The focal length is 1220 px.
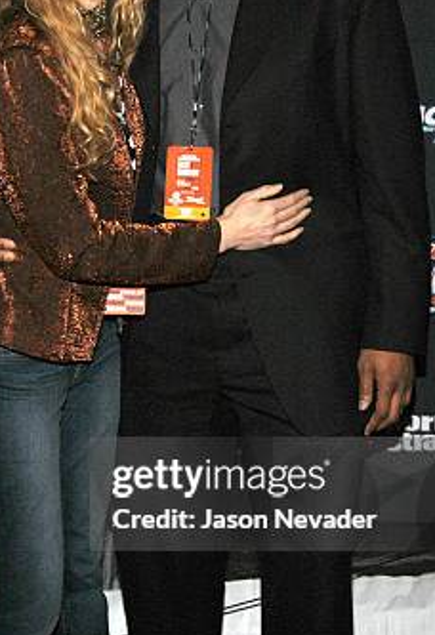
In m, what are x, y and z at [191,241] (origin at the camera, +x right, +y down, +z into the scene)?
(-0.04, -0.13, 2.11)

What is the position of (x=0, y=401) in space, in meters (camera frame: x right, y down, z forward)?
(-0.37, 0.14, 2.08)

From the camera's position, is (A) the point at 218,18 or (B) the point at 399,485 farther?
(B) the point at 399,485

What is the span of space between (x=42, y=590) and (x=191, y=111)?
0.94 metres

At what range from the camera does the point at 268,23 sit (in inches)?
90.6

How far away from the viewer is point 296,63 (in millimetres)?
2300

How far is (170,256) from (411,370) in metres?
0.63

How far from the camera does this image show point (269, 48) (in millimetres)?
2297

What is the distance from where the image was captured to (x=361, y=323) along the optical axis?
8.00 feet

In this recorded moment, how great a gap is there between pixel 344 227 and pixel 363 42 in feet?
1.16

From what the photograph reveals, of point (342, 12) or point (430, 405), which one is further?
point (430, 405)

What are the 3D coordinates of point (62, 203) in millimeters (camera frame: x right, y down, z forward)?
(-250, -184, 1946)

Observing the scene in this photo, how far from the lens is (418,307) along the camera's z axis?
2.40 m

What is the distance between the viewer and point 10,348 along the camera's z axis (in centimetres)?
204

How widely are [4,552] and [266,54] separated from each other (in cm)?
104

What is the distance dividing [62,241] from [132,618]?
1.02m

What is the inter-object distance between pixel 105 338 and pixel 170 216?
0.26 metres

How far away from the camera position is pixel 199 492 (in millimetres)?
2884

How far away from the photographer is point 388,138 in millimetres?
2315

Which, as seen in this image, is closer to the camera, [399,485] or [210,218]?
[210,218]

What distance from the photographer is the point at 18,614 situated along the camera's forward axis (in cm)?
218
